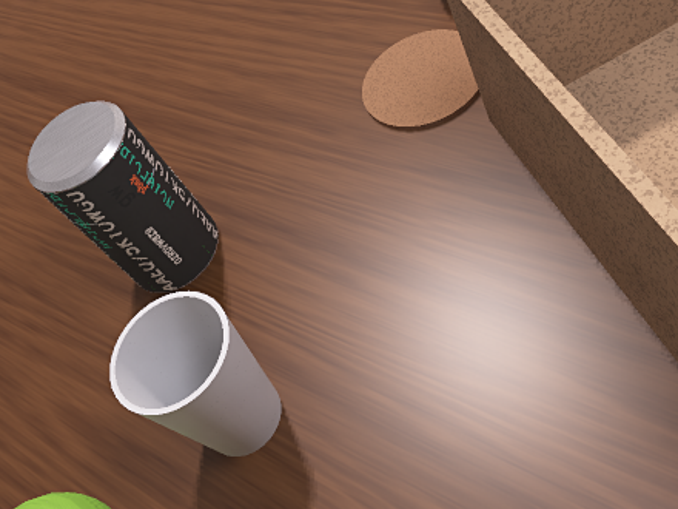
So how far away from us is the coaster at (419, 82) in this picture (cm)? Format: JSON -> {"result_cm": 56.7}
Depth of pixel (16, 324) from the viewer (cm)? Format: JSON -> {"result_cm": 59.0}
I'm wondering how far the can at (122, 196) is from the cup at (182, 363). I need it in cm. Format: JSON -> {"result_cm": 10.0}
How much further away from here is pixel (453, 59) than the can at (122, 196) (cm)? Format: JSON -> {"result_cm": 9.0}
